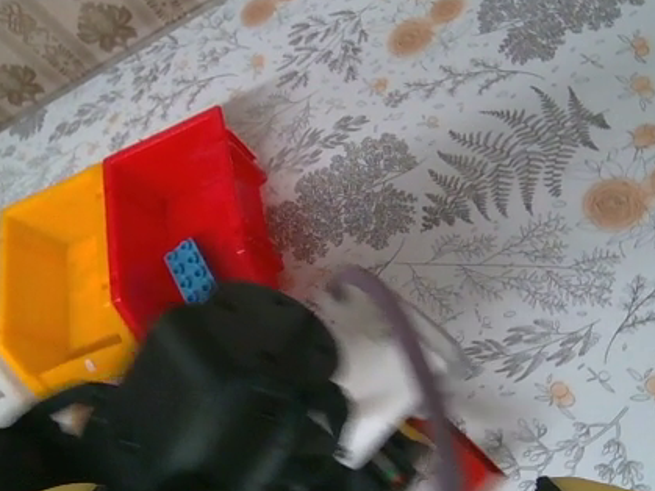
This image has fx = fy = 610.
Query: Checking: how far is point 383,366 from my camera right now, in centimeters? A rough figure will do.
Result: 28 cm
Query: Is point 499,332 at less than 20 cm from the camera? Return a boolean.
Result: false
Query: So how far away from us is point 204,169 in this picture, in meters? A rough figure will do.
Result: 0.57 m
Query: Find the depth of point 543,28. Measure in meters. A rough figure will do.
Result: 0.51 m
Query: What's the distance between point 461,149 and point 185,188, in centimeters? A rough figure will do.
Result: 26 cm
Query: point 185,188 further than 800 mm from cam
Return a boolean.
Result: false
